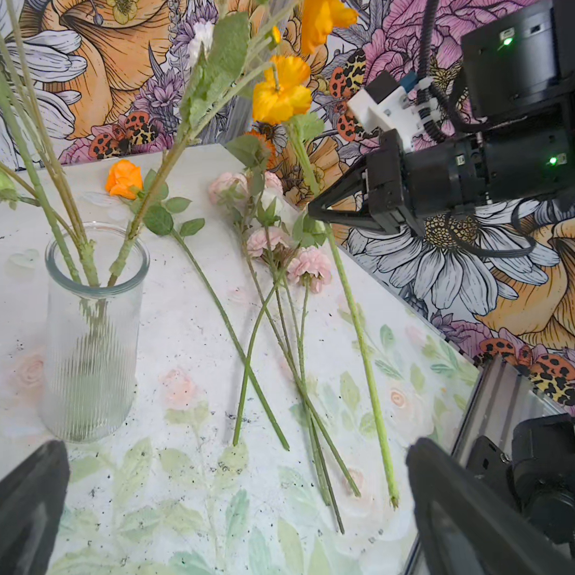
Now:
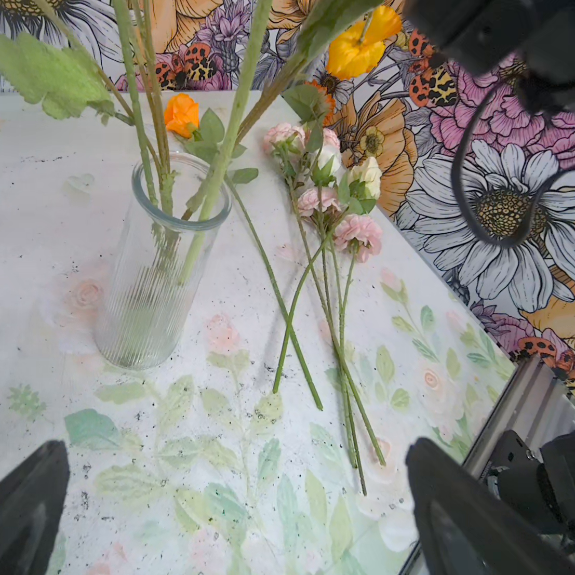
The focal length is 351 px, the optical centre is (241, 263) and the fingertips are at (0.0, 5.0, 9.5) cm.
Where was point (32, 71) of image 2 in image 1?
out of view
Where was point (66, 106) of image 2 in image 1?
out of view
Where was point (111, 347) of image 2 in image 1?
[59, 423]
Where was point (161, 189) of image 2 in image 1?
[81, 259]
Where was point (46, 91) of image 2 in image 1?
out of view
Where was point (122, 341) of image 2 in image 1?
[69, 415]
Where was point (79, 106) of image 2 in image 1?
out of view
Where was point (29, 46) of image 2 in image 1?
out of view
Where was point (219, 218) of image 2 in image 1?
[132, 281]
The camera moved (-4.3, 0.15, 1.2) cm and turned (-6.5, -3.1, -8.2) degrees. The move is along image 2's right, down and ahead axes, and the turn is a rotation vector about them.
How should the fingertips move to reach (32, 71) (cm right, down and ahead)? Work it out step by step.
In image 1: out of view, so can't triangulate
Depth by eye ≈ 18.2 cm
Right of the camera ≈ -10.8 cm
Down from the camera ≈ -9.3 cm
Offset = (right, down, depth) - fingertips = (-10.8, -9.3, 18.2) - (0.0, 5.0, 9.5) = (-10.8, -14.3, 8.7) cm
Between the fingers? no
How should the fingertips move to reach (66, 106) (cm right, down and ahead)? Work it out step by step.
In image 1: out of view, so can't triangulate
Depth by eye ≈ 19.3 cm
Right of the camera ≈ -9.6 cm
Down from the camera ≈ -8.1 cm
Offset = (right, down, depth) - fingertips = (-9.6, -8.1, 19.3) - (0.0, 5.0, 9.5) = (-9.6, -13.1, 9.8) cm
Between the fingers? no
